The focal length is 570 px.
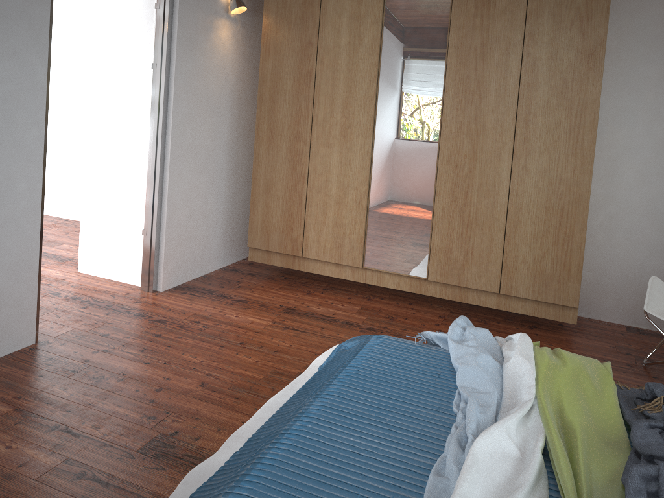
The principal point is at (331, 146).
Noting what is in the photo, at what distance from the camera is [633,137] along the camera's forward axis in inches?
144

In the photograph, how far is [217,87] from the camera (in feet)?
13.2

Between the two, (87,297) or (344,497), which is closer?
(344,497)

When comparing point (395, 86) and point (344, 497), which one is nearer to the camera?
point (344, 497)

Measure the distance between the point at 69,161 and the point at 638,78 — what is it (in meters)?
4.92

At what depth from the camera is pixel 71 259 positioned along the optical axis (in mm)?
4202

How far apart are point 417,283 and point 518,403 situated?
1804 millimetres

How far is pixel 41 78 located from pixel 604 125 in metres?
3.32

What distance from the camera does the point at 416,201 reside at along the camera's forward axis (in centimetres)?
360

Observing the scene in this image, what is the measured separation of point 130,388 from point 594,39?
2.95 metres

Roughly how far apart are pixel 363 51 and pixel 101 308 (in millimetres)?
2235

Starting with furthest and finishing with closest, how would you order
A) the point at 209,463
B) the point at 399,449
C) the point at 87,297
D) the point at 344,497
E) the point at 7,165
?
1. the point at 87,297
2. the point at 7,165
3. the point at 209,463
4. the point at 399,449
5. the point at 344,497

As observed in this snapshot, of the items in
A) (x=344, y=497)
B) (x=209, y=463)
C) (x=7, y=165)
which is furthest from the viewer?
(x=7, y=165)

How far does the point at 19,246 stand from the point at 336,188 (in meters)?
1.89

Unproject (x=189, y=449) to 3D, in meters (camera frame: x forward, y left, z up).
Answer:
(2.02, 0.51, -1.09)

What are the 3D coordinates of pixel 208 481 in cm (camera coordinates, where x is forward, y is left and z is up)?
(154, 34, -91)

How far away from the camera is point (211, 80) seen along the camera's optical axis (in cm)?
394

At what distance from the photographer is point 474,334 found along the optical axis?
7.51ft

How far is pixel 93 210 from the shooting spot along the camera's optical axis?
3.86m

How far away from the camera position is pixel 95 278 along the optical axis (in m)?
3.82

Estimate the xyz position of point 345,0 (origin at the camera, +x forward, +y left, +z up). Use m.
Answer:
(3.74, -0.09, 0.96)

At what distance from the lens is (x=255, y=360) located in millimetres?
2775
